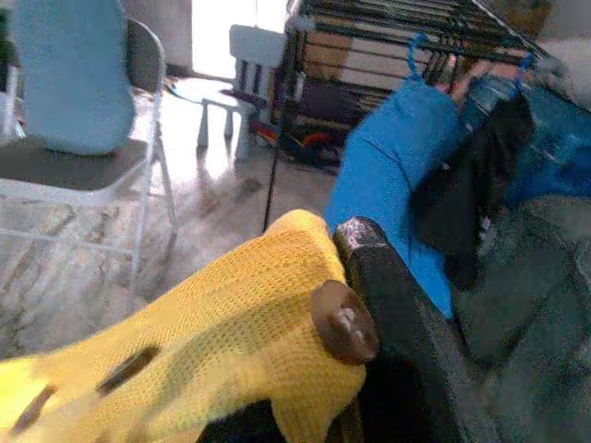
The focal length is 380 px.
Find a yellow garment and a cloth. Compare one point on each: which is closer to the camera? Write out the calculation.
Yellow garment: at (235, 334), depth ≈ 6.4 cm
Cloth: at (70, 41), depth ≈ 95.4 cm
Comparison: 6.4 < 95.4
Answer: yellow garment
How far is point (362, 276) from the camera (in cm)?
6.8
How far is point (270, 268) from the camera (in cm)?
7.2
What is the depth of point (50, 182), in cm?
87.6
